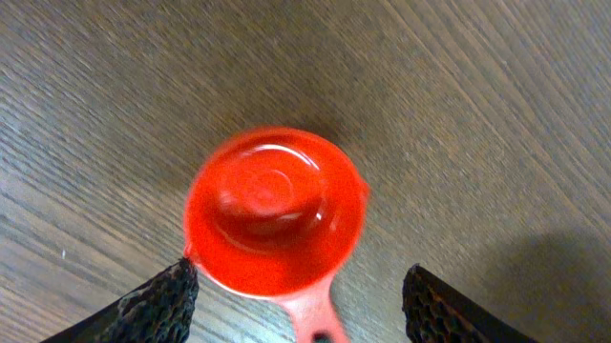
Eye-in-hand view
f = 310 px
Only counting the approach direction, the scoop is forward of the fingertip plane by 0.03 m.
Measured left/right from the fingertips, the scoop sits 0.01 m left.
